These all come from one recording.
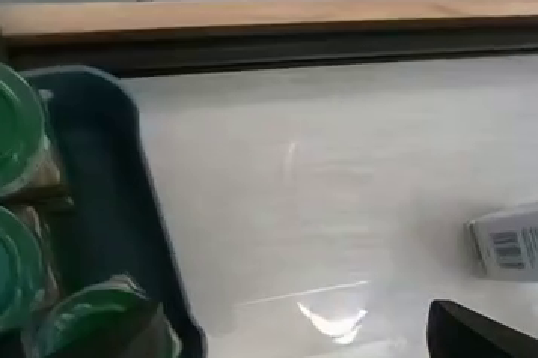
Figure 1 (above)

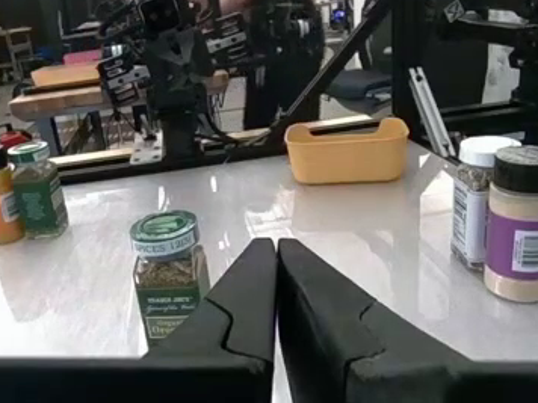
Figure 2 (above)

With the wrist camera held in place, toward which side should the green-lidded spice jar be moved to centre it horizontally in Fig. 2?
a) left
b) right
b) right

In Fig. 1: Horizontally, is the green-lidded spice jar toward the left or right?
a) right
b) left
b) left

